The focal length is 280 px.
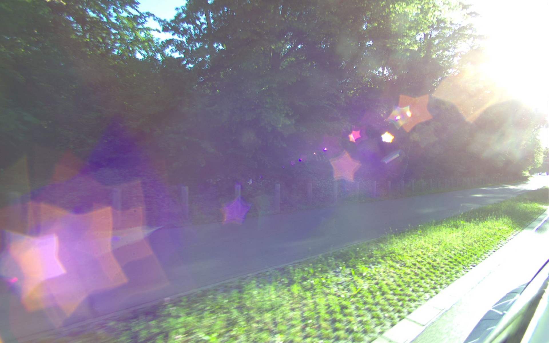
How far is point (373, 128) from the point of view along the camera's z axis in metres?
14.8

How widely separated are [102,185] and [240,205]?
3.59 meters

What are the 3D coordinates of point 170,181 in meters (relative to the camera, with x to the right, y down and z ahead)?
(-3.06, 0.39, 8.65)

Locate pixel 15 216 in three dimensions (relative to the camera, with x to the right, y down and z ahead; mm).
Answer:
(-4446, 806, 4948)

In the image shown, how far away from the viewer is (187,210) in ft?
23.4

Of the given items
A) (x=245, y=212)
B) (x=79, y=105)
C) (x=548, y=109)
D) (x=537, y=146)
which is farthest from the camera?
(x=537, y=146)

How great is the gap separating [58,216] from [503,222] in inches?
451

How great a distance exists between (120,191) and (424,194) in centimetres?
1573

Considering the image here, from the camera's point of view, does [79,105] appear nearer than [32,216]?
No

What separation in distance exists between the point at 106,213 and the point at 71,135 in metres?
3.20

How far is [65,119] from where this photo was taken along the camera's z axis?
10.7 m

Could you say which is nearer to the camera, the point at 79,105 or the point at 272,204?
the point at 272,204

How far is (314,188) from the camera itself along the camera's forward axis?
12.2 m

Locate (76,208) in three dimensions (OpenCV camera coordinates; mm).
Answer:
(-4672, 937, 6808)

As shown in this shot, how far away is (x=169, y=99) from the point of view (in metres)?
8.55

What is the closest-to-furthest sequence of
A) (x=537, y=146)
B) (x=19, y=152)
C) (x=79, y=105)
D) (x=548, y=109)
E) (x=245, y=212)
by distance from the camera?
(x=245, y=212), (x=19, y=152), (x=79, y=105), (x=548, y=109), (x=537, y=146)

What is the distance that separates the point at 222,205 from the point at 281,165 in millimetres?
3043

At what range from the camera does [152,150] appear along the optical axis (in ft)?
31.0

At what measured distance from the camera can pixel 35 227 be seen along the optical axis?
214 inches

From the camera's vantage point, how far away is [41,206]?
6.38 m

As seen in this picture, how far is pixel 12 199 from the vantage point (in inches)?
233

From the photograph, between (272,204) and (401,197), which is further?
(401,197)

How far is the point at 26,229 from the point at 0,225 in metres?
0.77
